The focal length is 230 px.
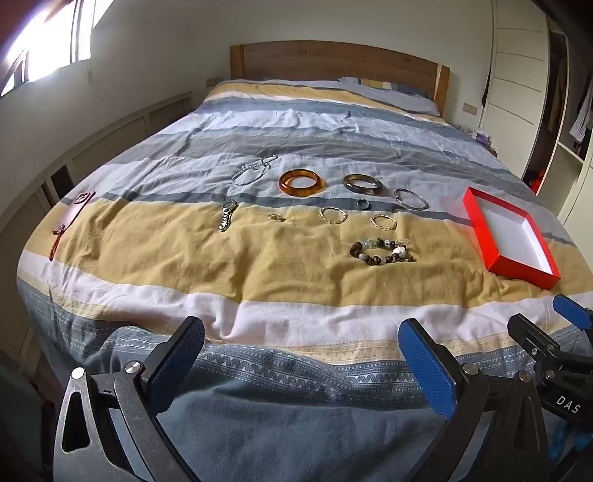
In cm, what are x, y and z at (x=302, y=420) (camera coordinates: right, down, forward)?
(0.0, 12.3, 13.6)

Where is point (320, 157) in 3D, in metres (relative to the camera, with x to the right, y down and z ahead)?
(0.042, -0.219, 0.492)

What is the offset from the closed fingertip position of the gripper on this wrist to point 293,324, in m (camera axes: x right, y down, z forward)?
(-0.007, 0.034, 0.082)

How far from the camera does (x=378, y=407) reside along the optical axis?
0.156m

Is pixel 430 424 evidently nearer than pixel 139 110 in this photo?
Yes

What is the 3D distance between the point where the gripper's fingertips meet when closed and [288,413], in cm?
8.7

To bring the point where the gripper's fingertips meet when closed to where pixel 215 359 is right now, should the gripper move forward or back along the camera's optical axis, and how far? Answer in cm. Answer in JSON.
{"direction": "forward", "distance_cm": 2.8}

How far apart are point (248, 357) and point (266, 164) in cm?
40.0

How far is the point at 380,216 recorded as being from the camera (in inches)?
13.37

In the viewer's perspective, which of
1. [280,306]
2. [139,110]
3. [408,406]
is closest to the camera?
[408,406]

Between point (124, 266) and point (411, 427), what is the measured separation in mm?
384

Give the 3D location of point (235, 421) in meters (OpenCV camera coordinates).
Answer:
(-0.048, 0.123, 0.128)

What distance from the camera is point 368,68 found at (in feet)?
4.377

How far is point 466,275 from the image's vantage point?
0.259m

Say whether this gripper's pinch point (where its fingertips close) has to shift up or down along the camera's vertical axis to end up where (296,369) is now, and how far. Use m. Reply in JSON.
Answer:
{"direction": "down", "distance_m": 0.058}

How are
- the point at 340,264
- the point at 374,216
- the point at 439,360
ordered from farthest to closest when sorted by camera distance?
the point at 374,216, the point at 340,264, the point at 439,360

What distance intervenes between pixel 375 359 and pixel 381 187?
0.316m

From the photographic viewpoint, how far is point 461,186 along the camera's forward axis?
45.3 cm

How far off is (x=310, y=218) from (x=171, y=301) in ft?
0.711

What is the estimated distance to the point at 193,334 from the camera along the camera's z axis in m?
0.091

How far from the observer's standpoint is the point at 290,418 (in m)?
0.137

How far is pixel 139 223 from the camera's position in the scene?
31.6cm

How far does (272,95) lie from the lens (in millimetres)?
1192

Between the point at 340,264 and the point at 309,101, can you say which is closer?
the point at 340,264

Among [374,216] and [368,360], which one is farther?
[374,216]

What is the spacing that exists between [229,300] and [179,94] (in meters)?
2.146

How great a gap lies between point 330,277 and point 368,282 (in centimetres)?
4.3
